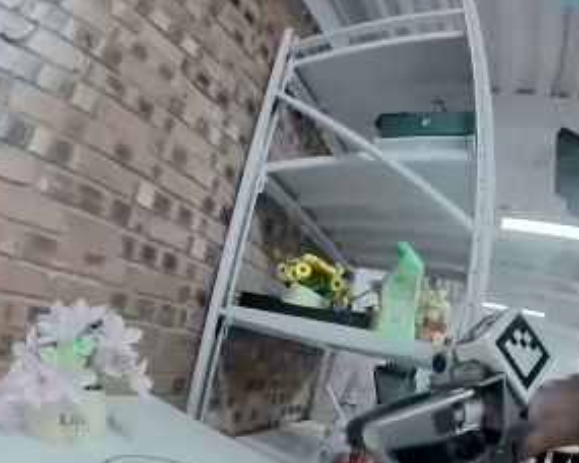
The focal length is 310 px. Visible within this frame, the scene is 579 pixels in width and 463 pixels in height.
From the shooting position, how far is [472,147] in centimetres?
70.0

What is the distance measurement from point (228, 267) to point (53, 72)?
58.4 centimetres

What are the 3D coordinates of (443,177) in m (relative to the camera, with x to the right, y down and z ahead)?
(0.367, -0.141, 0.743)

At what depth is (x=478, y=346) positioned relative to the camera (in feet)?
0.790

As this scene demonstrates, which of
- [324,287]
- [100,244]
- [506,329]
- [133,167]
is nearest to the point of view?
[506,329]

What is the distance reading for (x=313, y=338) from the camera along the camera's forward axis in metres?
0.603

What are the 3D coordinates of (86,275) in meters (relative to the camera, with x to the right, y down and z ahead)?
(-0.391, 0.064, 0.514)

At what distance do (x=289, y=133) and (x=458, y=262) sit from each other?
805mm

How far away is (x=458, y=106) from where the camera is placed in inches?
42.02

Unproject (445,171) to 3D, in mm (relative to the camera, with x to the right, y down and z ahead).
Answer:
(360, -151, 720)

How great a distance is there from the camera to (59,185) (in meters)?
0.485

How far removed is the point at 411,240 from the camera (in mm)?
1151

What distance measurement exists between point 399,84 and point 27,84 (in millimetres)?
1045

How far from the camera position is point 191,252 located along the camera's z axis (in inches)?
29.95

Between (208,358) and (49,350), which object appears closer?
(49,350)

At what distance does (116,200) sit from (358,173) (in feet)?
1.947

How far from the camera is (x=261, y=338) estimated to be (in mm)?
1015

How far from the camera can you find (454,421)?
195mm

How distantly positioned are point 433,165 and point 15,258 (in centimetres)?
86.3

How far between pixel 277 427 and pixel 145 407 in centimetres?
80.0

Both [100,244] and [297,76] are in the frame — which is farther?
[297,76]

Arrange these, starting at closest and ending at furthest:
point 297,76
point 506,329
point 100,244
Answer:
point 506,329 → point 100,244 → point 297,76

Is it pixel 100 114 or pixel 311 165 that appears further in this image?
pixel 311 165
